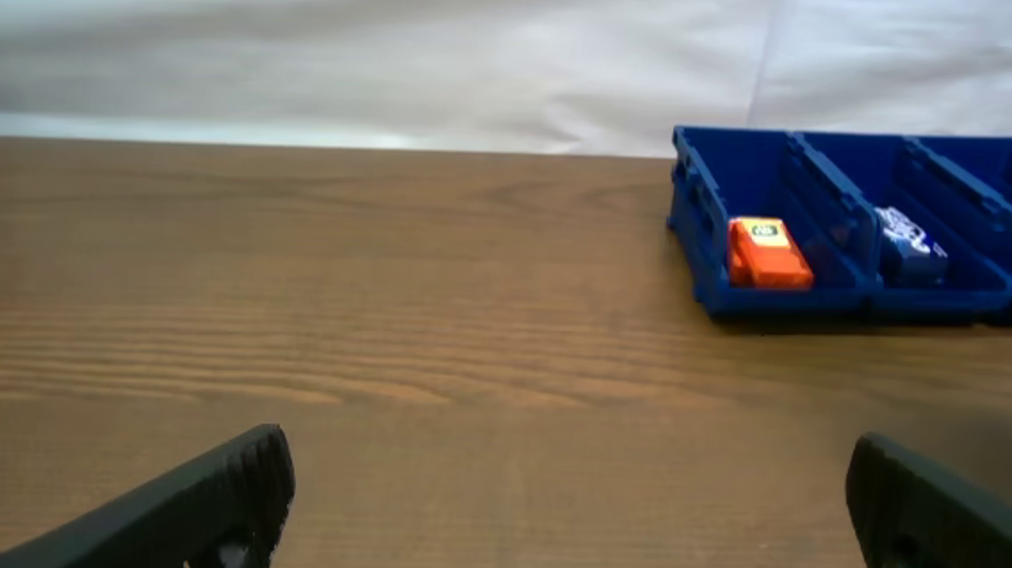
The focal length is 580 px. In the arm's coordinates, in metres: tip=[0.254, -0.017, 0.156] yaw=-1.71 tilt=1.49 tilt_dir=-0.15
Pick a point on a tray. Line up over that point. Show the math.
Tray: at (856, 298)
Where the gripper would land: below the image
Error right in the image ≈ 0.182 m
Error up in the image ≈ 0.245 m
Image right, in the arm's axes = (cos(yaw), sin(yaw)) = (cos(-1.71), sin(-1.71)) = (-0.139, -0.990)
Image up, in the arm's axes = (-sin(yaw), cos(yaw)) = (0.990, -0.139)
Move = error right · image right + error up · image up = 0.182 · (-0.139, -0.990) + 0.245 · (0.990, -0.139) = (0.217, -0.214) m
Target = tip + move = (0.254, -0.017) + (0.217, -0.214) = (0.471, -0.231) m
Distance to move = √(0.217² + (-0.214)²) = 0.305 m
Lined up already (within 0.02 m)? 0.305 ≥ 0.02, so no
